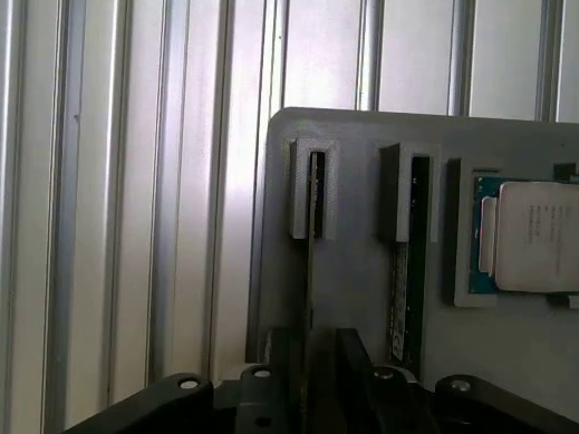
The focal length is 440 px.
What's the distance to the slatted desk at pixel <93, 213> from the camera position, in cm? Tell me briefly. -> The distance between the lens and the slatted desk at pixel <93, 213> is 17.5 cm.
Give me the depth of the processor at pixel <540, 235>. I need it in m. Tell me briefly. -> Seen from the camera, the processor at pixel <540, 235> lies at a depth of 0.170 m.
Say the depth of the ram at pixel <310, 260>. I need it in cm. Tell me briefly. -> In camera coordinates, the ram at pixel <310, 260> has a depth of 15.7 cm.
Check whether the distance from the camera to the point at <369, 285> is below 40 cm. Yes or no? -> yes
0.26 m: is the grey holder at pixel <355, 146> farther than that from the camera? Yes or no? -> no
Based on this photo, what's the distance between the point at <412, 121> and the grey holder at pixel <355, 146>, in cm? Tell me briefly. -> The distance from the point at <412, 121> to the grey holder at pixel <355, 146> is 2.6 cm.
